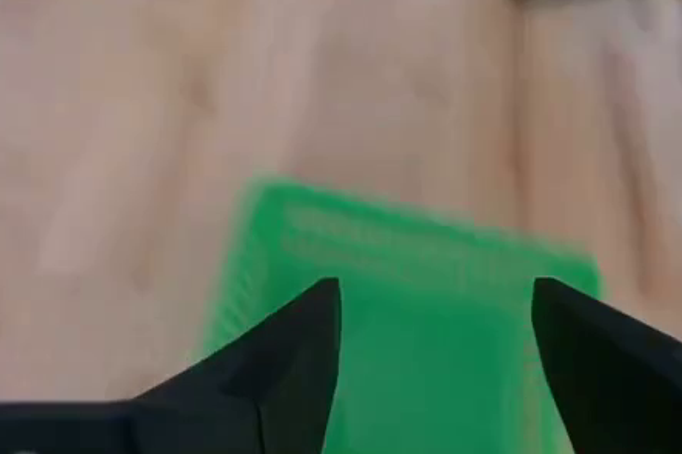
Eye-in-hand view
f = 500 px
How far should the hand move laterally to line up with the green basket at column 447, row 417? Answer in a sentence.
I'd say 1.2 cm right.

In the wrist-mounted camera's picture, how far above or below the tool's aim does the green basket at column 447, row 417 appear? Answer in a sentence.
Offset is 11.1 cm down.

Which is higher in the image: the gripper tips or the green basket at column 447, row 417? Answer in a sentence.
In the image, the gripper tips appear higher than the green basket at column 447, row 417.

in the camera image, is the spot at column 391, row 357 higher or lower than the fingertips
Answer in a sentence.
In the camera image, the spot at column 391, row 357 appears lower than the fingertips.

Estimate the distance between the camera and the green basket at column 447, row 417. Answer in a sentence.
I'd say 22.6 cm.

